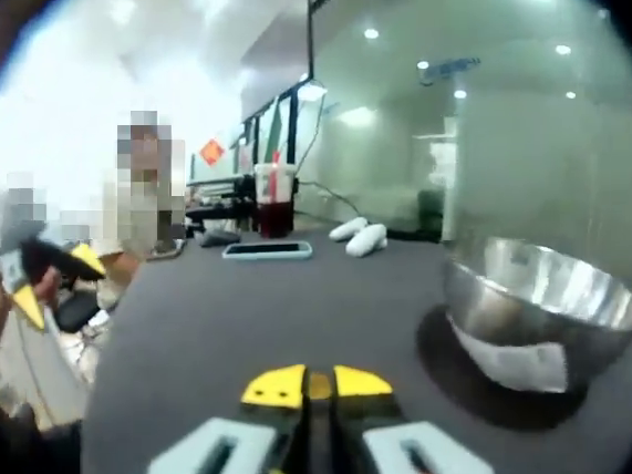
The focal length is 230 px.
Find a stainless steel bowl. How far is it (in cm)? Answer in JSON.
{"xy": [517, 275], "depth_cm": 16.2}
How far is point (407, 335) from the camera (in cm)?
19.7
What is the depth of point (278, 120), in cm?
61.5
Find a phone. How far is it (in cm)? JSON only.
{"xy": [279, 249], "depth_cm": 44.4}
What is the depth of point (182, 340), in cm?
17.6
